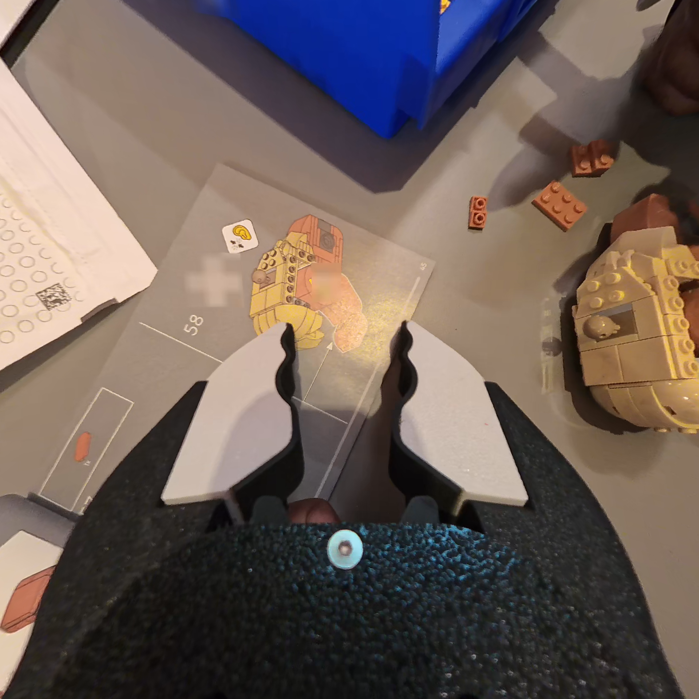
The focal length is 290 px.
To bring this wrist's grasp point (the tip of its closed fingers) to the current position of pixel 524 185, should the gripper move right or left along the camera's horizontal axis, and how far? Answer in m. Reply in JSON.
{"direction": "right", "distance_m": 0.097}

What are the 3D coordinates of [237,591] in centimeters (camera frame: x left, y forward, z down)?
(1.7, 4.4, 3.6)

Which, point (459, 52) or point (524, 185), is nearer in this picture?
point (459, 52)

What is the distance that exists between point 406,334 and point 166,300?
122 mm

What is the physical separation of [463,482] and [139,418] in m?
0.15

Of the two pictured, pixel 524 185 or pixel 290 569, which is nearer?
pixel 290 569

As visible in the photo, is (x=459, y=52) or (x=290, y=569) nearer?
(x=290, y=569)

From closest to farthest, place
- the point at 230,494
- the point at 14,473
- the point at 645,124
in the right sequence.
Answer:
the point at 230,494 < the point at 14,473 < the point at 645,124

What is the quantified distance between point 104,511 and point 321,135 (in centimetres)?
18.6

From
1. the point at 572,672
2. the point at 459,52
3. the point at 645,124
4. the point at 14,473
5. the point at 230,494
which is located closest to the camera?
the point at 572,672

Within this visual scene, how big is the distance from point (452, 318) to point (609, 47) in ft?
0.61

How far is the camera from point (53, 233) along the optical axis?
149mm

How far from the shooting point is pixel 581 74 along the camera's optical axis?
0.551 feet

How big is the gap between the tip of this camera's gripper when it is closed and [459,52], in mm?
116

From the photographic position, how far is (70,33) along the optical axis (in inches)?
6.52

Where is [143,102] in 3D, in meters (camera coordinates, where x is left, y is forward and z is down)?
(0.114, 0.162, -0.137)

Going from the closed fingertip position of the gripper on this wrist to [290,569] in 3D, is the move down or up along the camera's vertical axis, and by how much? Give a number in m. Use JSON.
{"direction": "down", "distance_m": 0.046}

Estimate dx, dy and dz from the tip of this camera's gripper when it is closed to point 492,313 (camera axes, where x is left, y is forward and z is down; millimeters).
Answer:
(-76, 11, -8)

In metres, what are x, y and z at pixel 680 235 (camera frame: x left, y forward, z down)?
(-0.152, 0.135, -0.053)

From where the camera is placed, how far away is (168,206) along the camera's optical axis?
0.514ft

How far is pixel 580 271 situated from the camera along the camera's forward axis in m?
0.16

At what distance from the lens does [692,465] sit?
0.15 meters

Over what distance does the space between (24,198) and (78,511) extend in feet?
0.51

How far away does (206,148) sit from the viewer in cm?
16.1

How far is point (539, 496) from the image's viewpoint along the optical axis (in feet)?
0.20

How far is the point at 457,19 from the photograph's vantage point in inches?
4.40

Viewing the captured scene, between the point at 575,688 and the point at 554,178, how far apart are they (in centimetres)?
20.3
